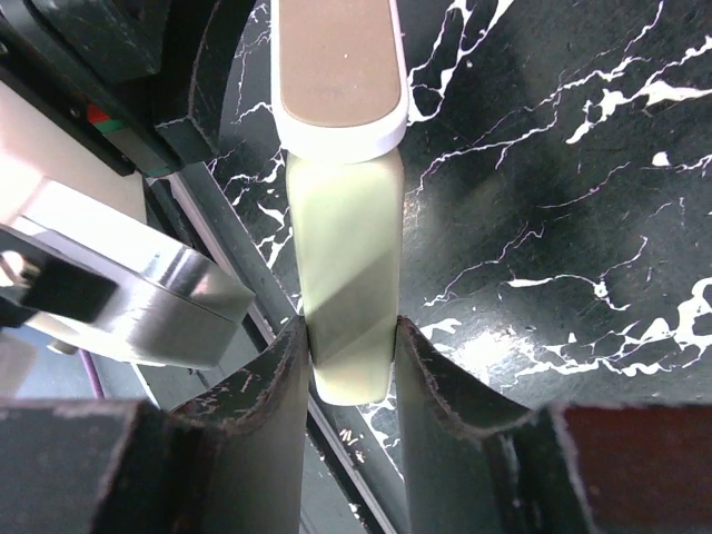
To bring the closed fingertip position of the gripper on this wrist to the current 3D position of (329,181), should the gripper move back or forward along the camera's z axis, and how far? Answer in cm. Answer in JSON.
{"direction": "back", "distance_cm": 5.3}

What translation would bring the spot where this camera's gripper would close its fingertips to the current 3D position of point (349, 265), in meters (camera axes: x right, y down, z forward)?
(-0.001, -0.021, -0.036)

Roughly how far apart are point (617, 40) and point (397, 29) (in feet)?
0.44

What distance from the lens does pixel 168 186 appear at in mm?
310

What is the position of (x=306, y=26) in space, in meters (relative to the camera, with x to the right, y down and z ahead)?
(-0.011, -0.052, 0.091)

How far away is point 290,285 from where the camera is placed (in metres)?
0.27

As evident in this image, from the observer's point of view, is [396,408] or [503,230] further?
[503,230]

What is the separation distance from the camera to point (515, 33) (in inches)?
7.60

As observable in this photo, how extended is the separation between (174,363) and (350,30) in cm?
8.0

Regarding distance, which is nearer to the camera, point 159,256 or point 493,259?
point 159,256

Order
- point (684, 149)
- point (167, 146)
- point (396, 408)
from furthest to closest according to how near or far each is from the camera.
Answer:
point (684, 149) > point (167, 146) > point (396, 408)

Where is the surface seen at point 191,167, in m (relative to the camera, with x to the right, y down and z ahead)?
(-0.117, -0.072, 0.301)

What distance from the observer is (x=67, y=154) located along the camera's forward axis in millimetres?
100

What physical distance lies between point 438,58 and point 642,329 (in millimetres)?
155

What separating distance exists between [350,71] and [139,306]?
0.200 feet

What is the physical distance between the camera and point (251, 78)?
265 millimetres

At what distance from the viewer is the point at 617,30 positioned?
0.17 meters

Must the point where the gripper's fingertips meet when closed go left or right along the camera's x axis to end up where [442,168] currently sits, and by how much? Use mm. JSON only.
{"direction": "right", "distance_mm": 43}

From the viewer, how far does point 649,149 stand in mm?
176

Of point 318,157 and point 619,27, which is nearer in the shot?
point 318,157

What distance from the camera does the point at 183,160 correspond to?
12.6 centimetres

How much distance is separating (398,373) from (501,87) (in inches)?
6.30

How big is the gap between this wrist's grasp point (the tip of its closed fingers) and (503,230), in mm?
99

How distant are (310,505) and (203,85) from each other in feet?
0.35

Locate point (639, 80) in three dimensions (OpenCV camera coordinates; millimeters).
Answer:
(113, -77, 174)

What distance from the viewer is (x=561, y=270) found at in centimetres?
19.8

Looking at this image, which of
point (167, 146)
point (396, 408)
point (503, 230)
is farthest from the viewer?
point (503, 230)
